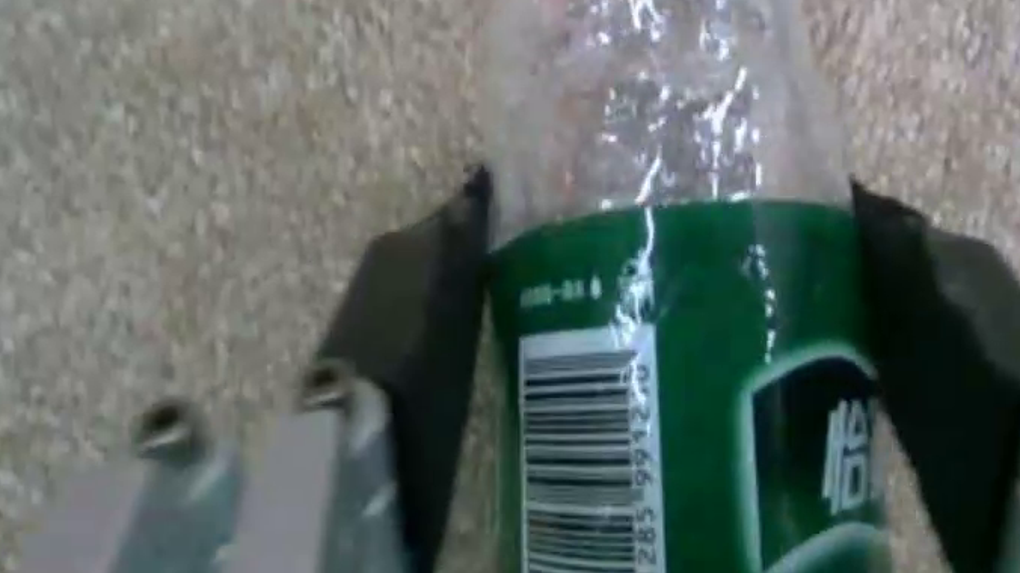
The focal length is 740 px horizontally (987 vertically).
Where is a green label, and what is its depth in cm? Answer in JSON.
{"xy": [694, 546], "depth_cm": 9.5}
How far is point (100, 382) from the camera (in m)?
0.130
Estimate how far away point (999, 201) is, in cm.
16.7
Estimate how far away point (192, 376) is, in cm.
13.3
